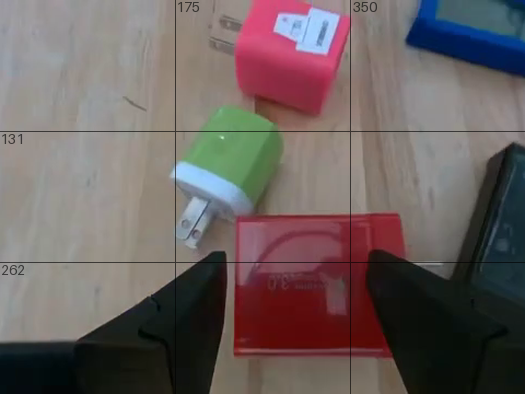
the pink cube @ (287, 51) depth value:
13.2 cm.
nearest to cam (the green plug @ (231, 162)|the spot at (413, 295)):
The spot at (413, 295).
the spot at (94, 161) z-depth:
15.8 cm.
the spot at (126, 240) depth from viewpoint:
14.8 cm.
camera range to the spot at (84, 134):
16.2 cm.
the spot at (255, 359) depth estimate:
13.4 cm.
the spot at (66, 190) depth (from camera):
15.4 cm.
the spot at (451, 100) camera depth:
16.5 cm.
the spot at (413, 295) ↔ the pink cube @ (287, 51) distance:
9.6 cm.
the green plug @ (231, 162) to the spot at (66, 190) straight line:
8.0 cm.
